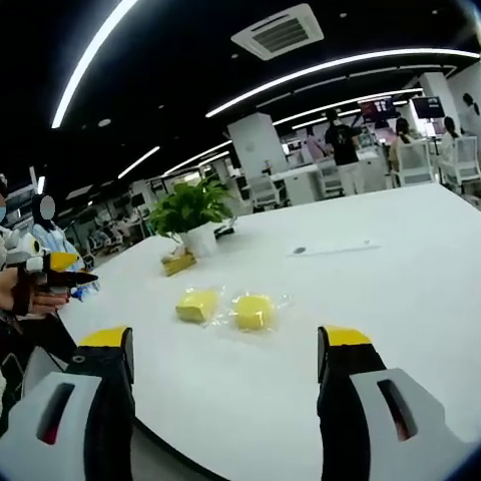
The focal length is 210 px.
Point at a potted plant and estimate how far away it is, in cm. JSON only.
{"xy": [184, 214], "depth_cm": 77.3}
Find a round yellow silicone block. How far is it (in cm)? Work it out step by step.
Position in the image: (254, 310)
Endpoints: (235, 312), (273, 312)
Apparent span = 273 − 235 = 38 px
True span ≈ 7.2 cm
Distance from the camera = focal length × true span / apparent span = 210 × 7.2 / 38 = 39.8 cm
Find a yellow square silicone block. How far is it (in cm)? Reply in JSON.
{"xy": [195, 308], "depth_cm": 46.0}
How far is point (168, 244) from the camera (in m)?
1.41
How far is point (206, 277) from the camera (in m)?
0.69
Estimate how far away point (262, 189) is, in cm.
358.4
